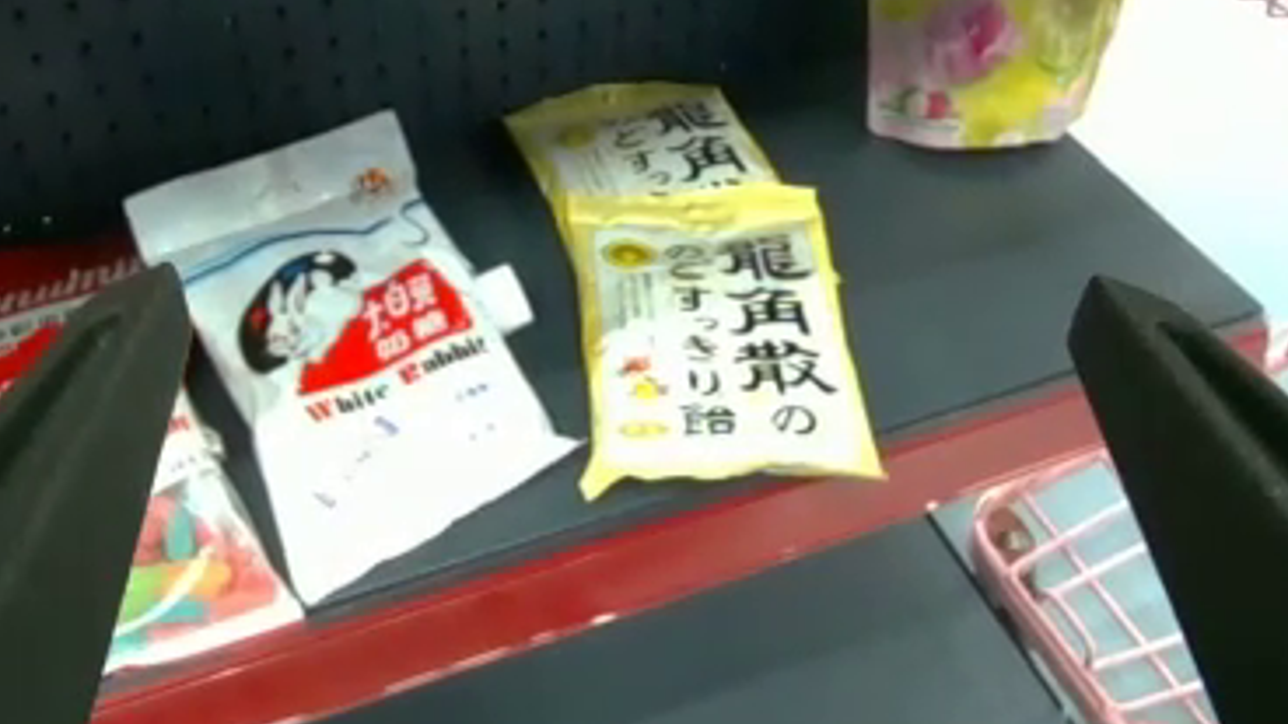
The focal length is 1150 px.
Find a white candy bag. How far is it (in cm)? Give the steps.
Pixel: (348, 330)
Edge pixels: (232, 395), (466, 268)
Apparent size = √((466 − 232)² + (395 − 268)²) = 266 px
Physical size ≈ 12.2 cm
Distance from the camera = focal length × physical size / apparent size = 1150 × 12.2 / 266 = 52.7 cm
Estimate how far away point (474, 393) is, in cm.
51.4
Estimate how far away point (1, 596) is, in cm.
8.2
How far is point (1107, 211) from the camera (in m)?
0.654
